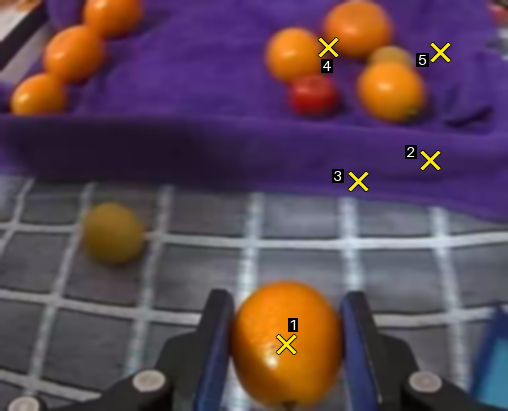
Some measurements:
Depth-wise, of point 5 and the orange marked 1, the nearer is the orange marked 1.
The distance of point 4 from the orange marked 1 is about 0.202 m.
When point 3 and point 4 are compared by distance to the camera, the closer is point 3.
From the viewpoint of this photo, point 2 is 0.165 m away.
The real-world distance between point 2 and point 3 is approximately 0.033 m.
